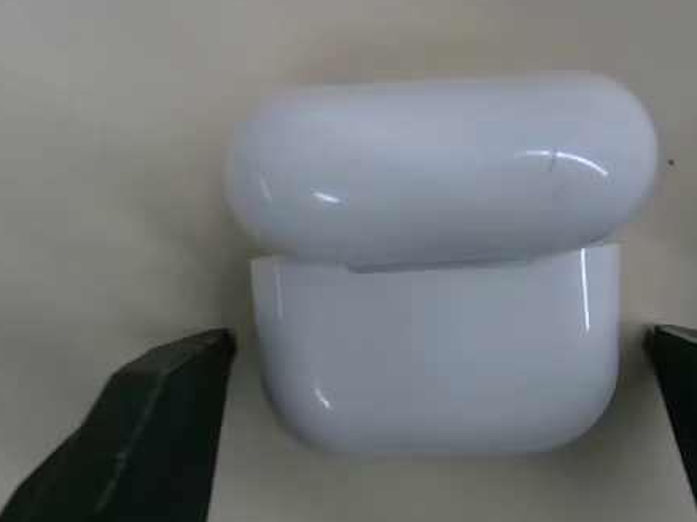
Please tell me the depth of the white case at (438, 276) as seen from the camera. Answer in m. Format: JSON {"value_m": 0.083}
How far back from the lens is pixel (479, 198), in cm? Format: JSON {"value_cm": 7.2}
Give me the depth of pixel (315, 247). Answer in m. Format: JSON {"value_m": 0.078}
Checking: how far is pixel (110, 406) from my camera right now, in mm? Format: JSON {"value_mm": 67}
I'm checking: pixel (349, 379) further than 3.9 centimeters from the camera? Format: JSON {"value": true}
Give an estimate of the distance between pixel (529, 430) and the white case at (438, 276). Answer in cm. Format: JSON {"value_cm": 2.5}
